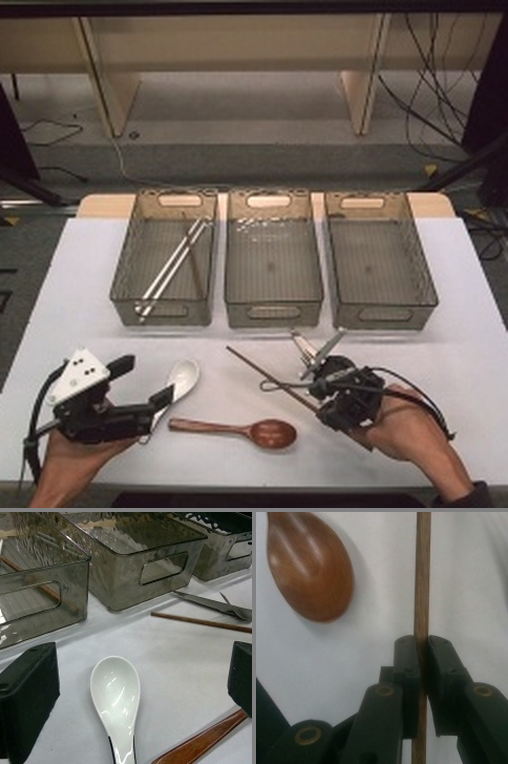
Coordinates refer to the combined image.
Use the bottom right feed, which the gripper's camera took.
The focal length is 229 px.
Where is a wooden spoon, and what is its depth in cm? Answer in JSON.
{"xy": [308, 564], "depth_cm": 11.3}
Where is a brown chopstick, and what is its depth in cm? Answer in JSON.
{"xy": [422, 575], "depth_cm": 8.6}
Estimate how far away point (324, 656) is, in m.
0.134
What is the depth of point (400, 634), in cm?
13.3
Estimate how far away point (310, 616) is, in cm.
11.6
